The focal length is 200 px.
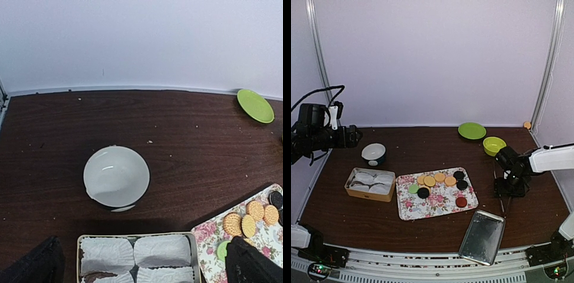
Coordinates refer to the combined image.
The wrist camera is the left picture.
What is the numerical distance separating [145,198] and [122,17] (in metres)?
0.396

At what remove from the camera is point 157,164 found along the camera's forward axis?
41.7 centimetres

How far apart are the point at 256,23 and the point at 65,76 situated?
0.551m

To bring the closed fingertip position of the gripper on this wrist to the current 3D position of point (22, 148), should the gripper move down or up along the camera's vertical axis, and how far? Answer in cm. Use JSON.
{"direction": "up", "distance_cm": 4.1}

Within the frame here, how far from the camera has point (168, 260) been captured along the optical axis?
300 mm

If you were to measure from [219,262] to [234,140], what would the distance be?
1.027 ft

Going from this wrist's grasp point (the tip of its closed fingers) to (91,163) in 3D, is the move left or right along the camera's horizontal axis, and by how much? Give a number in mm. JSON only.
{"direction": "left", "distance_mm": 88}

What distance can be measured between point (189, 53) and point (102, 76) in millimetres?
250

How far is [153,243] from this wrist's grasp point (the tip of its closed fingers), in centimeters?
25.7

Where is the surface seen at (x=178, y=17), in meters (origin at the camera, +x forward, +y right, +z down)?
(0.405, 0.087, -0.297)

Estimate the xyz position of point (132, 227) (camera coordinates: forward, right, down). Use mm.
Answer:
(335, -17, 155)

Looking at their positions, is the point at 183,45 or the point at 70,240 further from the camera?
the point at 183,45

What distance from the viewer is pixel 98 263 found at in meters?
0.281

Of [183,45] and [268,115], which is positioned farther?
[268,115]

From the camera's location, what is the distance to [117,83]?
21.69 inches

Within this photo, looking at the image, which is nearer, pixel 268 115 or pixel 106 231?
pixel 106 231

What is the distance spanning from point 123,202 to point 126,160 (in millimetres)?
88

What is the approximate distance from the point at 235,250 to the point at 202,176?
34.9 cm

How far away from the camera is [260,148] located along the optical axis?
1.631 feet

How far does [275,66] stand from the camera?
556mm

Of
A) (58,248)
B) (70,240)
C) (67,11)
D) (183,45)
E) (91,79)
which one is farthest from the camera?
(91,79)

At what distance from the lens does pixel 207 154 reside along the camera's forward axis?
1.485ft

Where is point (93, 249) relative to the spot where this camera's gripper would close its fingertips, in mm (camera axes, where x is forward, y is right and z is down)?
(203, -84, 126)

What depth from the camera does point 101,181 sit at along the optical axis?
35.5 centimetres

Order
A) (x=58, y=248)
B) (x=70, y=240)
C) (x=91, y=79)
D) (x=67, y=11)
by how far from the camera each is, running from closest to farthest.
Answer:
(x=58, y=248) → (x=70, y=240) → (x=67, y=11) → (x=91, y=79)

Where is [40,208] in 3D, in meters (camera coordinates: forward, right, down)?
(0.323, -0.190, 0.125)

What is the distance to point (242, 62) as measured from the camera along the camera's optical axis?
536mm
